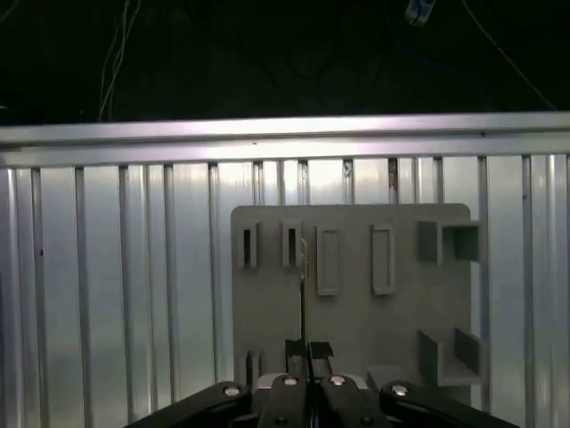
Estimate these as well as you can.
### In this picture, how far from the camera is point x=485, y=334 in centimetres? Number only.
31.3

### From where this photo was taken, how far away is point x=500, y=370 in centimetres? Number only.
31.3

### Point x=108, y=202 is how far from the camera in centimetres? Number only.
31.2

### Using depth, how far is point x=322, y=347 from point x=113, y=371 in centimetres? Number only.
25.1

### Less than 70 centimeters between the lens and point x=522, y=356?
Yes.

### i need the depth for point x=113, y=371
Give it in centimetres. Number only.
31.5

### Point x=420, y=159 is how far from the camera in centimetres? Number only.
31.1

### Roughly how far is point x=485, y=334 from point x=108, y=202 in the actual scene in centimetres? Number only.
35.7

